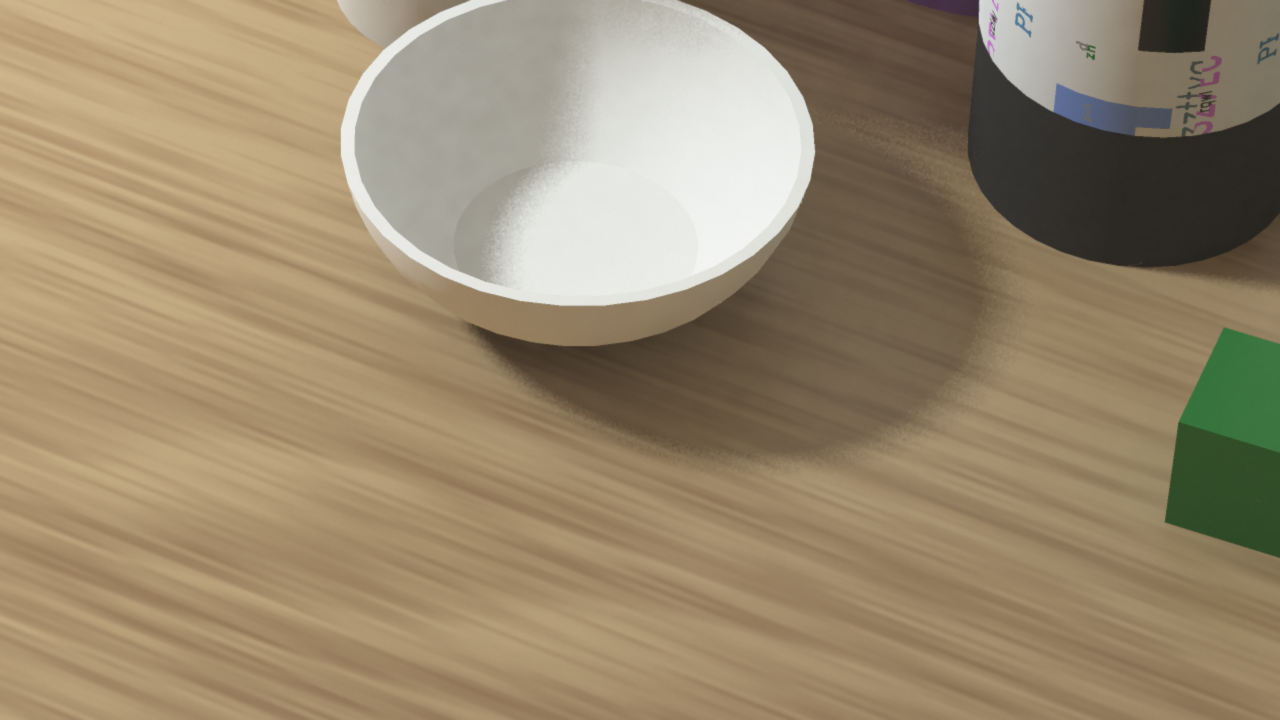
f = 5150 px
(1) I'd like the distance from the camera to the bowl near (x=577, y=163).
Solution: About 117.7 cm.
(2) I'd like the distance from the camera to the spot at pixel (x=376, y=1).
Solution: About 119.8 cm.
(3) I'd like the distance from the camera to the spot at pixel (x=1182, y=180).
Solution: About 114.5 cm.
(4) I'd like the distance from the camera to the spot at pixel (x=494, y=123).
Solution: About 117.5 cm.
(5) I'd like the distance from the camera to the spot at pixel (x=222, y=630).
Solution: About 107.9 cm.
(6) I'd like the distance from the camera to the spot at pixel (x=623, y=616).
Solution: About 108.5 cm.
(7) From where this photo was taken, how far away is the spot at pixel (x=1146, y=23)?
Solution: About 111.2 cm.
(8) distance from camera to the spot at pixel (x=1227, y=459)?
Solution: About 108.7 cm.
